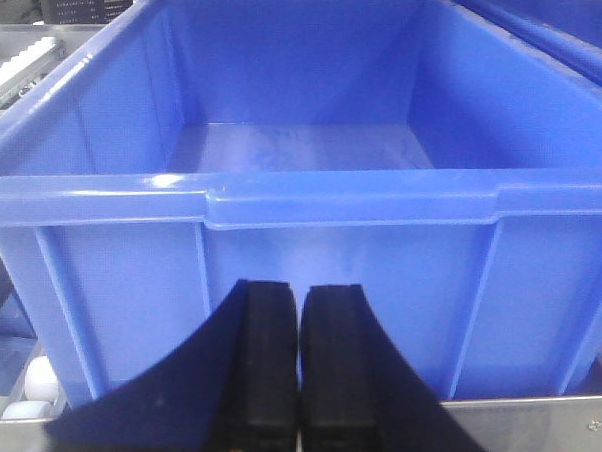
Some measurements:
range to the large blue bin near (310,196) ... 0.21 metres
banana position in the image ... not in view
